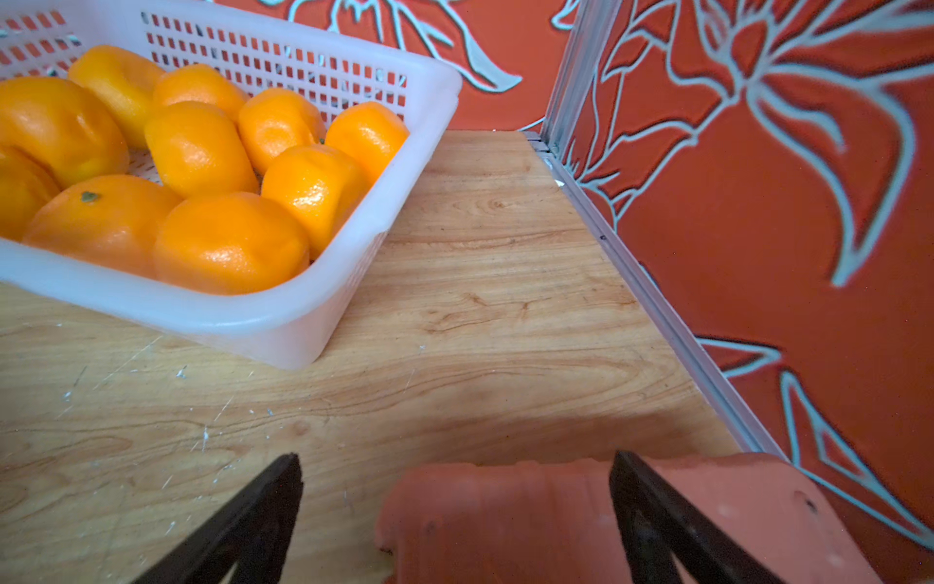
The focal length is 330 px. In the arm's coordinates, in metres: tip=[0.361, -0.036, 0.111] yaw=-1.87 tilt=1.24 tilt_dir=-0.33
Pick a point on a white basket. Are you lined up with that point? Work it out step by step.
White basket: pixel (274, 325)
Going straight down, the gripper lands at: (449, 504)
Gap right in the image ~ -0.061 m
Gap up in the image ~ 0.034 m
Image right, in the arm's axes = (cos(yaw), sin(yaw)) = (cos(-1.87), sin(-1.87)) = (-0.295, -0.956)
Image up, in the arm's axes = (-sin(yaw), cos(yaw)) = (0.956, -0.295)
Move = gap right * image right + gap up * image up = -0.061 * (-0.295, -0.956) + 0.034 * (0.956, -0.295) = (0.050, 0.048) m
Goal = tip + move = (0.361, -0.036) + (0.050, 0.048) = (0.411, 0.012) m
Distance to move = sqrt(0.050**2 + 0.048**2) = 0.069 m
Lined up (within 0.02 m)? 0.069 >= 0.02, so no
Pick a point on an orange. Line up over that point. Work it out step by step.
Orange: pixel (231, 246)
Going straight down, the gripper lands at: (449, 504)
Gap right in the image ~ -0.113 m
Gap up in the image ~ 0.094 m
Image right, in the arm's axes = (cos(yaw), sin(yaw)) = (cos(-1.87), sin(-1.87)) = (-0.295, -0.956)
Image up, in the arm's axes = (-sin(yaw), cos(yaw)) = (0.956, -0.295)
Move = gap right * image right + gap up * image up = -0.113 * (-0.295, -0.956) + 0.094 * (0.956, -0.295) = (0.123, 0.080) m
Goal = tip + move = (0.361, -0.036) + (0.123, 0.080) = (0.484, 0.044) m
Distance to move = sqrt(0.123**2 + 0.080**2) = 0.147 m
Lined up before the move (within 0.02 m)? 0.147 >= 0.02, so no
